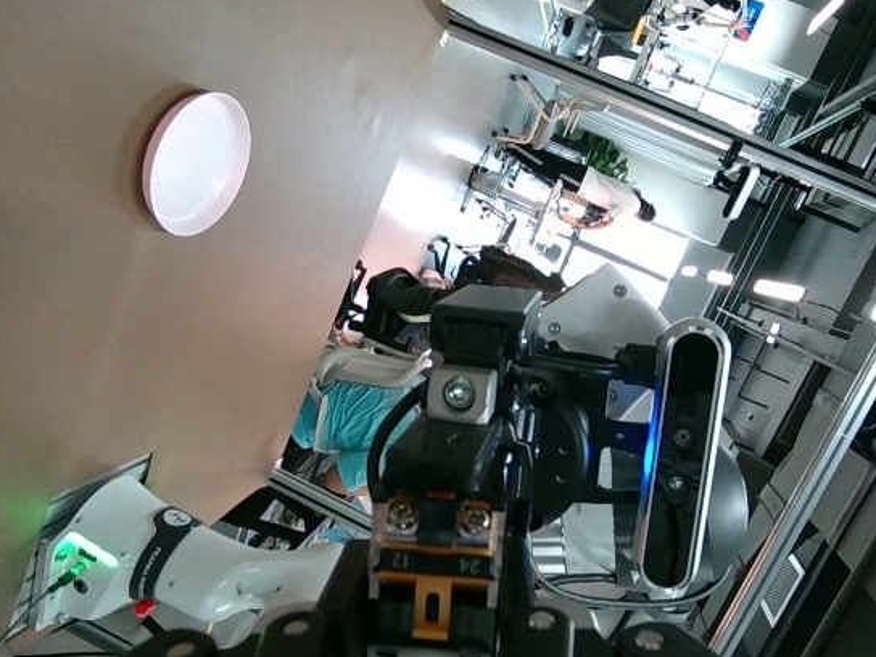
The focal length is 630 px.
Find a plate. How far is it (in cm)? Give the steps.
Position in the image: (200, 145)
Edges: (172, 231), (219, 92)
Apparent span = √((219 - 172)² + (231 - 92)²) = 147 px
True span ≈ 18.0 cm
Distance = focal length × true span / apparent span = 630 × 18.0 / 147 = 77.1 cm
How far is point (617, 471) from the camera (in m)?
0.299
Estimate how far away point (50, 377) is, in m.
0.699
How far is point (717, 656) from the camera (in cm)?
10.3
